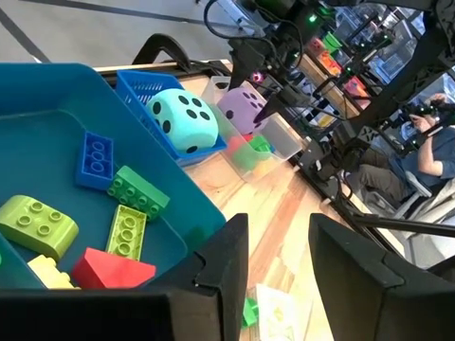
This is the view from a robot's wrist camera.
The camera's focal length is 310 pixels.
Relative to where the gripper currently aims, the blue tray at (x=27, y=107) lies 26 cm to the left and 1 cm up.
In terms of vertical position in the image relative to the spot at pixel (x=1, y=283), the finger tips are further up.
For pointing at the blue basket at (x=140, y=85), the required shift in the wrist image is up.
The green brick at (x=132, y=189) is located 27 cm from the end effector's fingertips.
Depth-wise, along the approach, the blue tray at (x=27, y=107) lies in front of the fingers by 23 cm.
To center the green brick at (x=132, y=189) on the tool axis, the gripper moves 14 cm to the left and 8 cm down.
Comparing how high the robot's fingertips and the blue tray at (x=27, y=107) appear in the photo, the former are lower.
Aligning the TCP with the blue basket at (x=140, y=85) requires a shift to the left.
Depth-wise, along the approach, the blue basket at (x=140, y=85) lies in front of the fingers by 36 cm.
